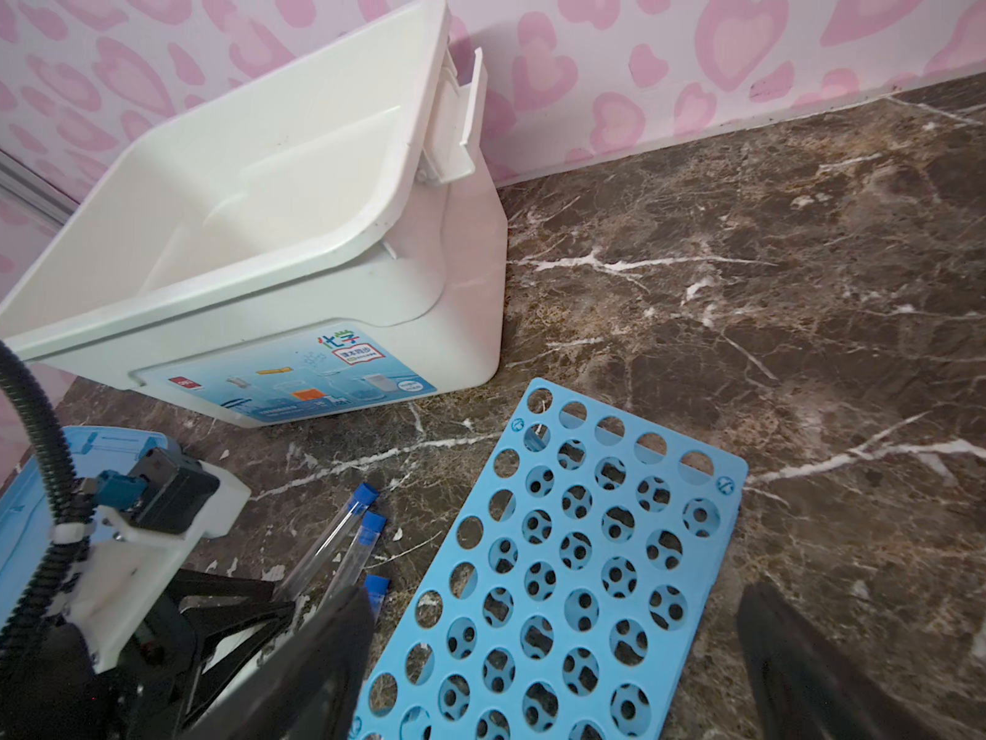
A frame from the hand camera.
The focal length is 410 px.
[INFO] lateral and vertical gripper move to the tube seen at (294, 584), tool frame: left 7.5 inches and down 7.2 inches
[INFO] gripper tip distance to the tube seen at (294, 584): 11.9 inches
